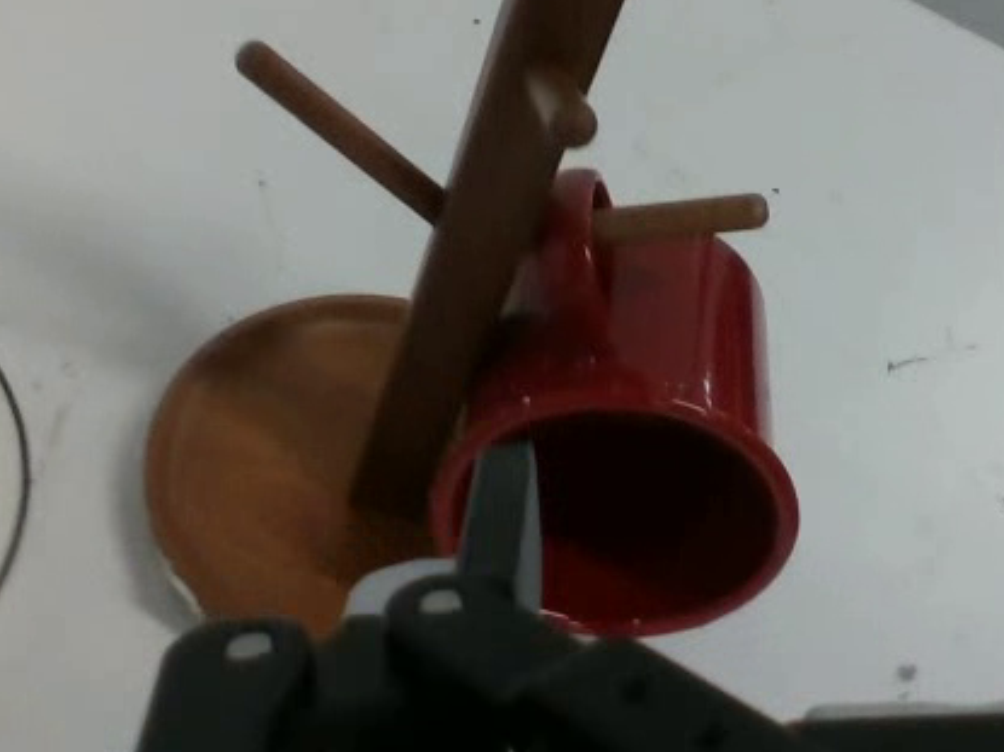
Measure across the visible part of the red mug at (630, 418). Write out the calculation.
True size ≈ 8.6 cm
Edge pixels: (490, 362), (791, 483)
Apparent size = √((791 − 490)² + (483 − 362)²) = 324 px
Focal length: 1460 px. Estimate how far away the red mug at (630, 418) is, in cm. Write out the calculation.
Distance from the camera = focal length × true size / apparent size = 1460 × 8.6 / 324 = 38.8 cm
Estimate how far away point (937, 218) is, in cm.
68.6
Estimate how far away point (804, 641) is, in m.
0.50
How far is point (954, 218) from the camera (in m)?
0.69
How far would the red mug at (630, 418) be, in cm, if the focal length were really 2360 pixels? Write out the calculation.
Distance from the camera = focal length × true size / apparent size = 2360 × 8.6 / 324 = 62.6 cm
